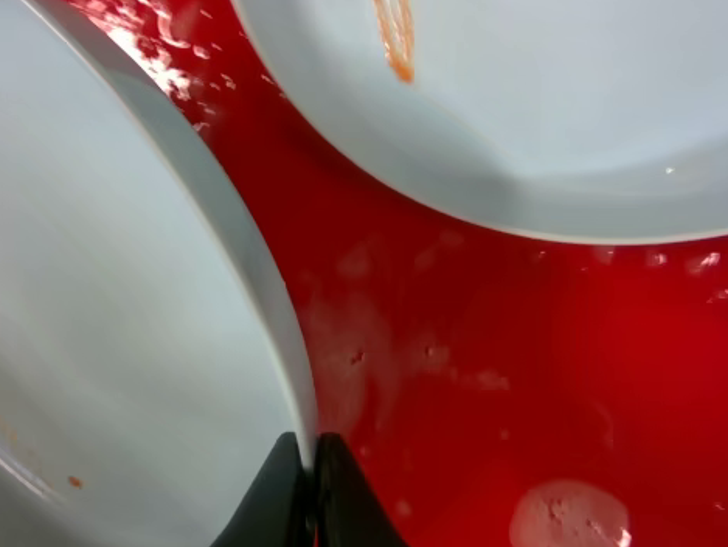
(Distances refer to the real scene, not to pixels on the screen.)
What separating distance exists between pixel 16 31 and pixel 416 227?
0.102 m

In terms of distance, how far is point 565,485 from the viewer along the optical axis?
0.144m

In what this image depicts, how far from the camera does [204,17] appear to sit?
145 millimetres

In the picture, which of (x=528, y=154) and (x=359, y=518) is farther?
(x=528, y=154)

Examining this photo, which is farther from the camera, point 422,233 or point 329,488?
point 422,233

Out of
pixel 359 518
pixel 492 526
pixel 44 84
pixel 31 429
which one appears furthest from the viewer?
pixel 492 526

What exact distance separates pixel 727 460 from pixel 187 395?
13.4cm

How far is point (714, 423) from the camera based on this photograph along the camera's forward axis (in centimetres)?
13.5

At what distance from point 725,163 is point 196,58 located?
0.140 metres

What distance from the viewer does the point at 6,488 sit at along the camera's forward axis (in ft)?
0.422

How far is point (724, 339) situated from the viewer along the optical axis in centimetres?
13.1

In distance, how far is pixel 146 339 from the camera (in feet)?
0.361

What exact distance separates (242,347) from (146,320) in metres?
0.026

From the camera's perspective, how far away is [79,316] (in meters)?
0.114

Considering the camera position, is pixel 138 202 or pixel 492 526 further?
pixel 492 526

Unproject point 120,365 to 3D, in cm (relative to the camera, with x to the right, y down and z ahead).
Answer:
(-5.8, 2.2, 11.5)

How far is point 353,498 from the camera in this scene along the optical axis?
0.068 m

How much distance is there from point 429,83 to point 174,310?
0.086 metres

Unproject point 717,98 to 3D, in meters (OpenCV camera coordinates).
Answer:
(0.080, -0.040, 0.122)

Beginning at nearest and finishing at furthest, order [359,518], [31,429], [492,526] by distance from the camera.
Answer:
[359,518]
[31,429]
[492,526]

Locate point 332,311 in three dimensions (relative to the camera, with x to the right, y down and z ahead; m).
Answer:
(-0.010, 0.011, 0.151)

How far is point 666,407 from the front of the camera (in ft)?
0.447

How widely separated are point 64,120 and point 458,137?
0.093 m
